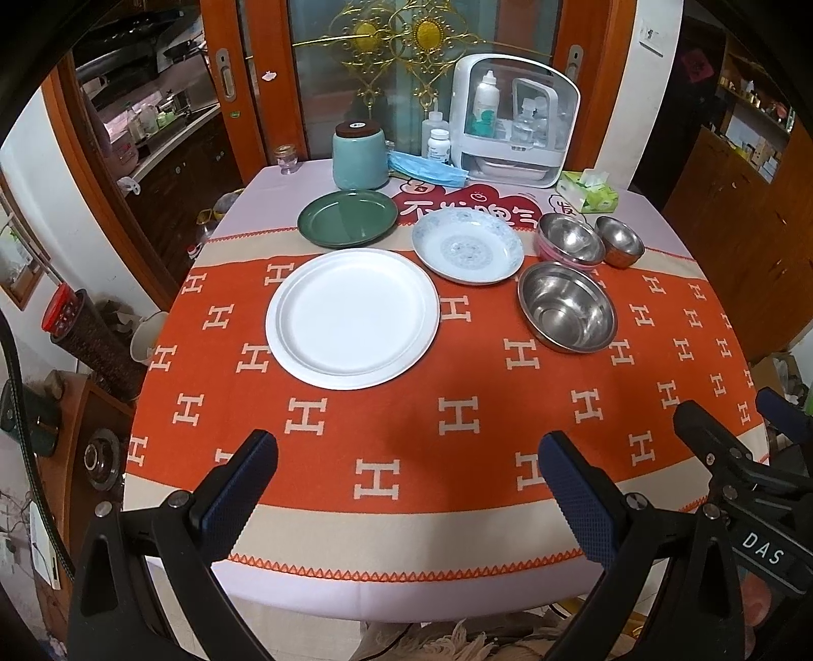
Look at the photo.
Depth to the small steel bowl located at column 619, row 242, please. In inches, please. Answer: 18.8in
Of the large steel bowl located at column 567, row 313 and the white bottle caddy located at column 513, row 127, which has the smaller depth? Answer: the large steel bowl
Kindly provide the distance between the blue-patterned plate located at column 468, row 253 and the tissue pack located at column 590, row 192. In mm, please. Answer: 361mm
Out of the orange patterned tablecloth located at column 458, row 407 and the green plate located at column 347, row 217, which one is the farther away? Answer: the green plate
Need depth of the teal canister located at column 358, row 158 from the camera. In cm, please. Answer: 51.5cm
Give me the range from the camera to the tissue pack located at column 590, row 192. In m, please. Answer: 0.535m
